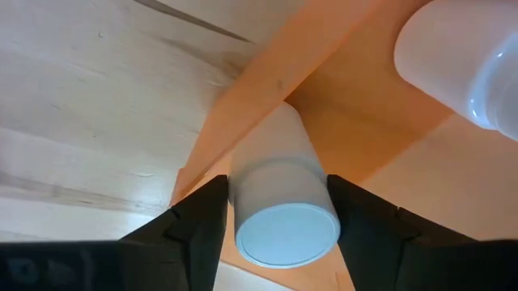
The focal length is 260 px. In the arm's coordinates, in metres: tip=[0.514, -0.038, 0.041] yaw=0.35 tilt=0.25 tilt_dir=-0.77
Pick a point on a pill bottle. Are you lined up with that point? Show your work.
Pill bottle: at (278, 211)
Going straight down, the gripper lands at: (281, 188)
Gap right in the picture ≈ -0.006 m
Gap up in the picture ≈ 0.013 m, ignoring height (the point only appears below the landing spot because of the viewpoint)
Picture right, in the arm's axes = (cos(yaw), sin(yaw)) = (cos(0.35), sin(0.35)) = (0.939, 0.343)
Picture up, in the arm's axes = (-sin(yaw), cos(yaw)) = (-0.343, 0.939)
Move = gap right × picture right + gap up × picture up = -0.006 × (0.939, 0.343) + 0.013 × (-0.343, 0.939) = (-0.010, 0.010) m
New position = tip + move = (0.514, -0.038) + (-0.010, 0.010) = (0.504, -0.028) m
Distance to move = √((-0.010)² + 0.010²) = 0.014 m
Lined up (within 0.02 m)? 0.014 < 0.02, so yes
